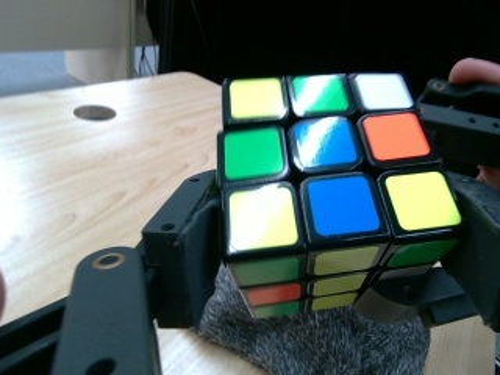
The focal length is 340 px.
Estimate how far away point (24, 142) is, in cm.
35.5
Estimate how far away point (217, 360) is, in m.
0.22
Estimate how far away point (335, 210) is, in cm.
7.7
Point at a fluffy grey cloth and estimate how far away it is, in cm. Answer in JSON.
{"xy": [327, 341], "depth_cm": 20.9}
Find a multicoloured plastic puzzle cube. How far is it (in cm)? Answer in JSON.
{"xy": [341, 213], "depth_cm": 7.7}
